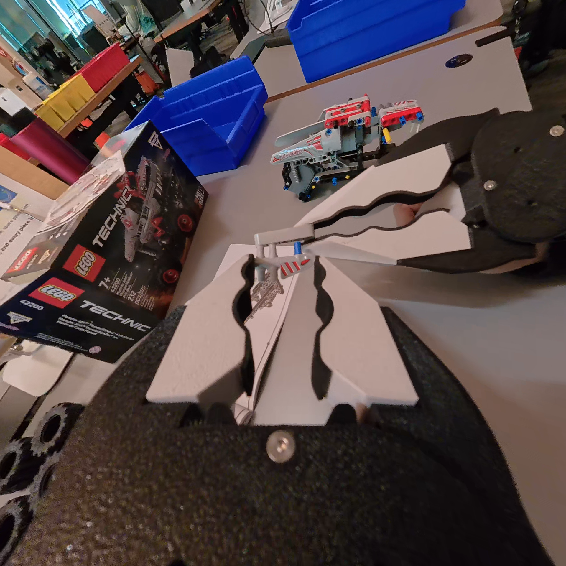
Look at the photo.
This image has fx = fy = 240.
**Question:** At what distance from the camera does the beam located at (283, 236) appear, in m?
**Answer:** 0.151m

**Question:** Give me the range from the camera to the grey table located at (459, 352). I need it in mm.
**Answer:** 190mm

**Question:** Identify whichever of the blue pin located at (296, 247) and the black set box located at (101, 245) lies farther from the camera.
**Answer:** the black set box

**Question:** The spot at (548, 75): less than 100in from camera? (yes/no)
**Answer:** yes

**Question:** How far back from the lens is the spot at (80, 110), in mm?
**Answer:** 1374mm

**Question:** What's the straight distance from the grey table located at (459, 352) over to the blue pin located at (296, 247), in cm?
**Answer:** 15.8cm

